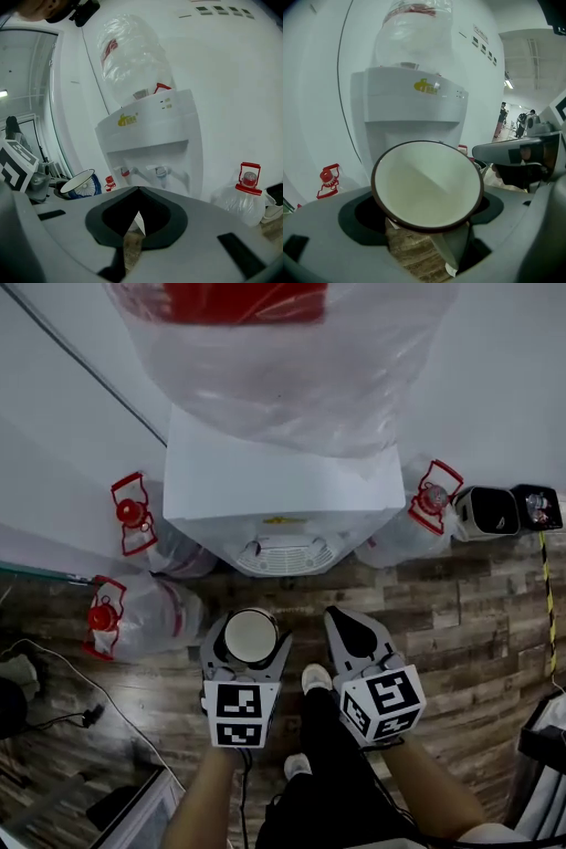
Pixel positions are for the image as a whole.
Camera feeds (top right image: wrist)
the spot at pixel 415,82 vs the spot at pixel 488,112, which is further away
The spot at pixel 488,112.

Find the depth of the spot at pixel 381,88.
Around 12.4 centimeters.

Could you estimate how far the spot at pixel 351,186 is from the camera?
Around 35.6 centimeters.

